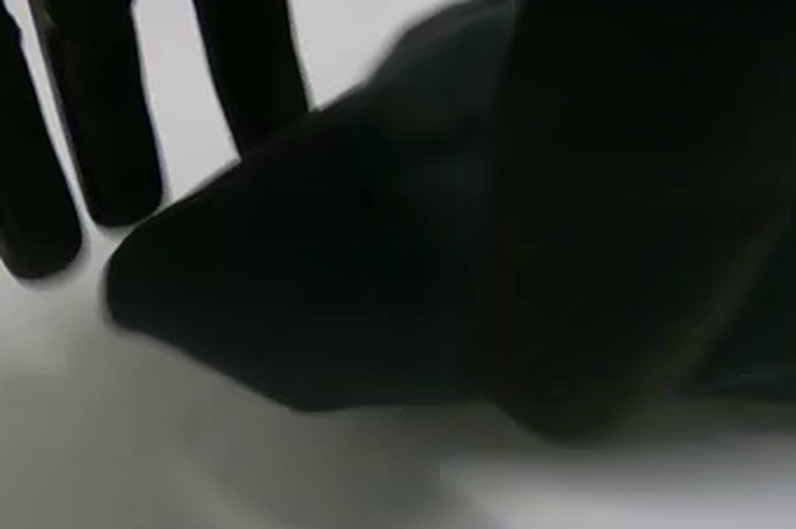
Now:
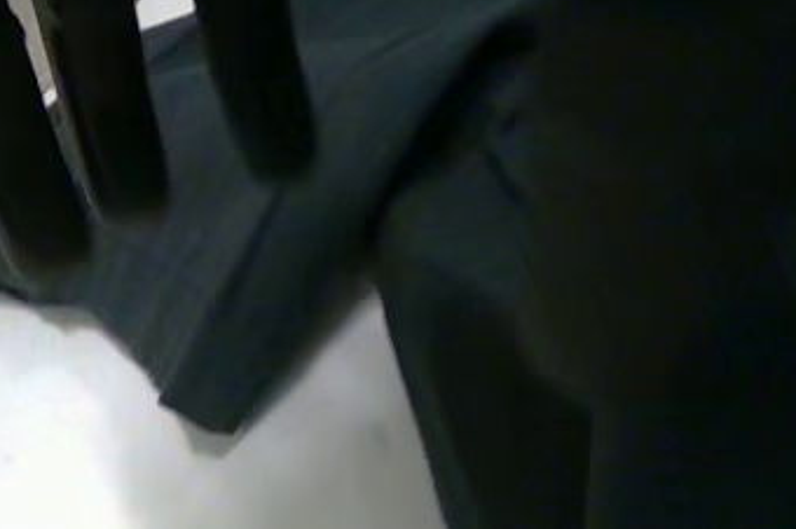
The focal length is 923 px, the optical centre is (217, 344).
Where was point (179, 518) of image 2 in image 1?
out of view
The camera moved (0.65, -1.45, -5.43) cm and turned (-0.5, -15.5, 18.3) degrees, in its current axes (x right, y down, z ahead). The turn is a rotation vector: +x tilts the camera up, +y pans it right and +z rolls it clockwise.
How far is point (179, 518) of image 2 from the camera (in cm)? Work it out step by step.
Match in image 1: out of view, so can't triangulate
Depth by eye ~ 24.6 cm
